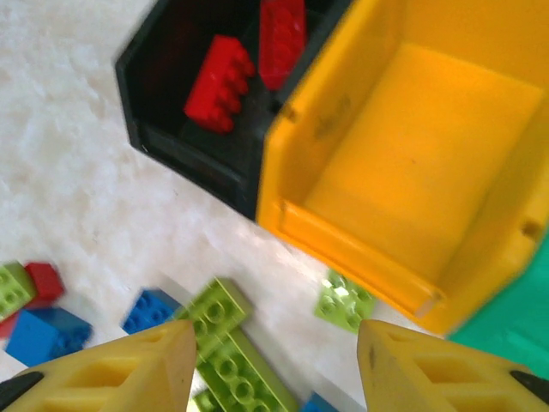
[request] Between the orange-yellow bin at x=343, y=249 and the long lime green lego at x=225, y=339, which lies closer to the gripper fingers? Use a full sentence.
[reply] Between the orange-yellow bin at x=343, y=249 and the long lime green lego at x=225, y=339, my fingertips are closest to the orange-yellow bin.
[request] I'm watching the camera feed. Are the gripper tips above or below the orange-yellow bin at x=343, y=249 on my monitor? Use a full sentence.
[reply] The gripper tips appear below the orange-yellow bin at x=343, y=249 in the shot.
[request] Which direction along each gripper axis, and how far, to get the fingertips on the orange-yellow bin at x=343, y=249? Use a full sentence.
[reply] Using the gripper's own axes, the move from the fingertips to the orange-yellow bin at x=343, y=249 is 38 mm right, 28 mm down and 89 mm forward.
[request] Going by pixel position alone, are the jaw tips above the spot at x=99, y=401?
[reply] Yes.
